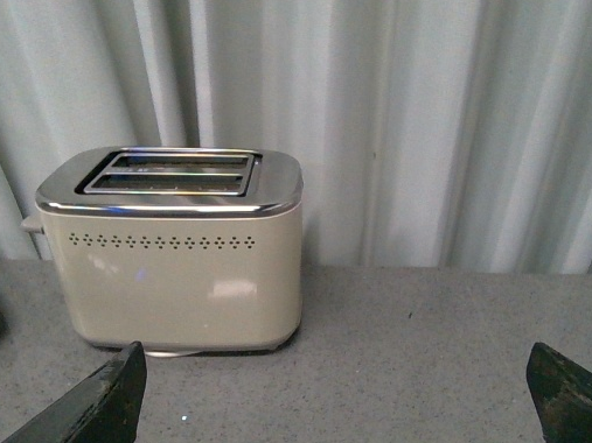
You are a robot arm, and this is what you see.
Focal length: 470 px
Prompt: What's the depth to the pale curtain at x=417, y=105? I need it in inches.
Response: 22.7

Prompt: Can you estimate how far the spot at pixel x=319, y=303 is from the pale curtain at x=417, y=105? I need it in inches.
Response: 10.7

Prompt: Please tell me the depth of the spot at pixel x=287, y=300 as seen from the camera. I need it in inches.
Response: 18.3

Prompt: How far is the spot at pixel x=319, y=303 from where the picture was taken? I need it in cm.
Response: 57.4

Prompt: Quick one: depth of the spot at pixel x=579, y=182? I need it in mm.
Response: 620

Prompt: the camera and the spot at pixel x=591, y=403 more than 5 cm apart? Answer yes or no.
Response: Yes.

